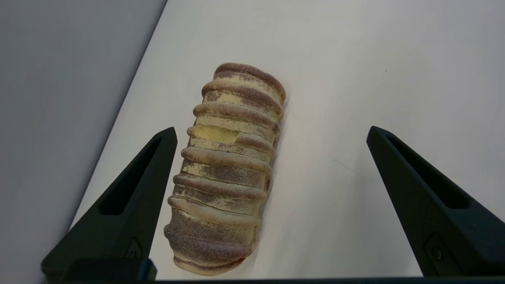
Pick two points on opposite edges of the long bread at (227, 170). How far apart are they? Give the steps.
True span ≈ 6.6 cm
Endpoints: (183, 160), (271, 181)
Apparent span = √((271 - 183)² + (181 - 160)²) = 90 px
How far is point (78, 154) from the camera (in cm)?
23.3
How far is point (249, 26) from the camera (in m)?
0.238
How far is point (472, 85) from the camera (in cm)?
18.5
